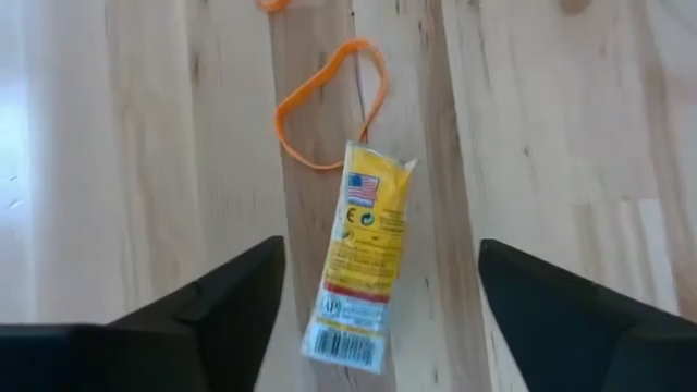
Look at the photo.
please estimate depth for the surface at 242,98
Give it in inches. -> 7.1 inches
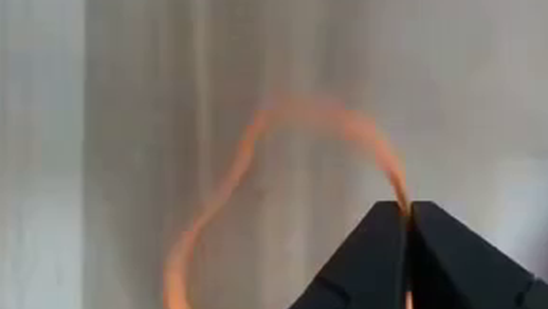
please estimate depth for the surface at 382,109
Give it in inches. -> 5.3 inches
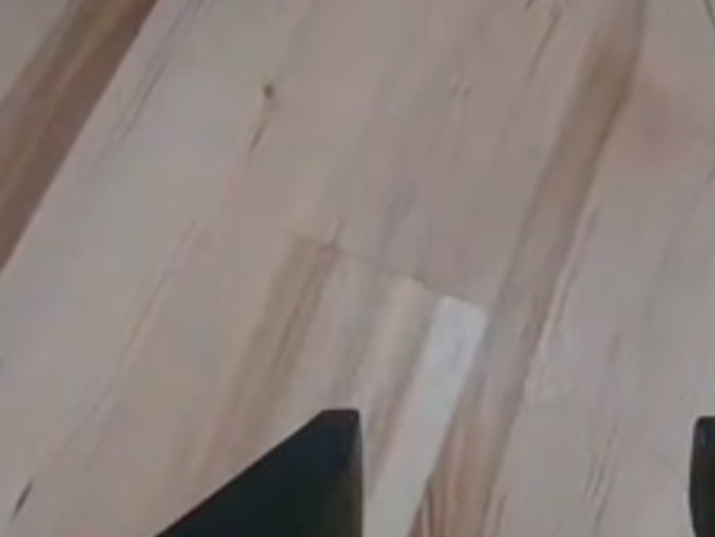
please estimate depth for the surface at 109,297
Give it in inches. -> 7.7 inches
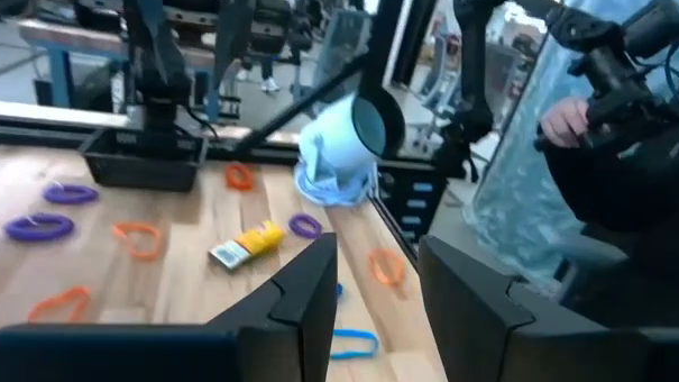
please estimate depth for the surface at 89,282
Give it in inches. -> 14.4 inches
